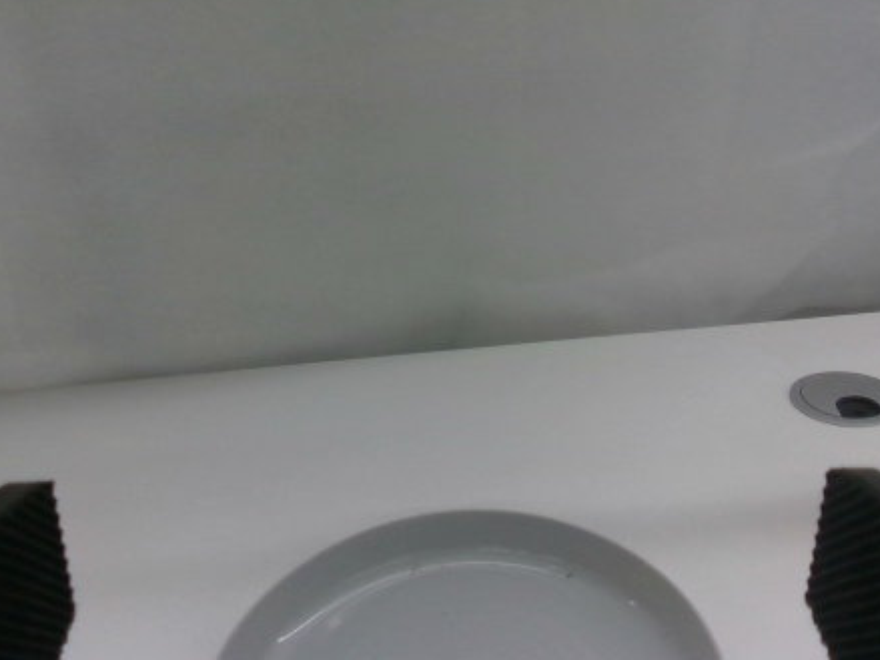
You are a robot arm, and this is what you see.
Measure the sideways offset of the round grey grommet at pixel (838, 398) from the jaws. Answer in a sentence. The lateral offset of the round grey grommet at pixel (838, 398) from the gripper fingertips is 23.0cm to the right.
how far forward must the claw go to be level with the round grey grommet at pixel (838, 398)
Answer in a sentence. The forward distance from the fingertips along the gripper's pointing direction to the round grey grommet at pixel (838, 398) is 35.4cm.
